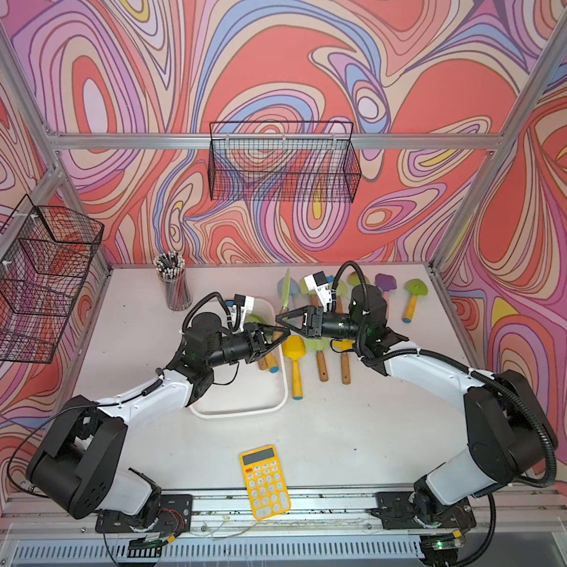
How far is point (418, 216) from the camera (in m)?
1.121
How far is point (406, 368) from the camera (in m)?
0.601
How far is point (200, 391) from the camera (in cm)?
65.0
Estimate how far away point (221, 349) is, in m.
0.710
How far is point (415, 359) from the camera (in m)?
0.592
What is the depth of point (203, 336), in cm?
62.9
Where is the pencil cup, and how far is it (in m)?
(170, 265), 0.972 m
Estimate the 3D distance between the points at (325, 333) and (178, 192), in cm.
63.6
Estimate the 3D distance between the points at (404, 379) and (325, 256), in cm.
69.3
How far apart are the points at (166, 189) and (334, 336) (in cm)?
67.2
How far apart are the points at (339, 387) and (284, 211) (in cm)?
56.1
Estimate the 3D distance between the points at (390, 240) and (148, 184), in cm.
81.4
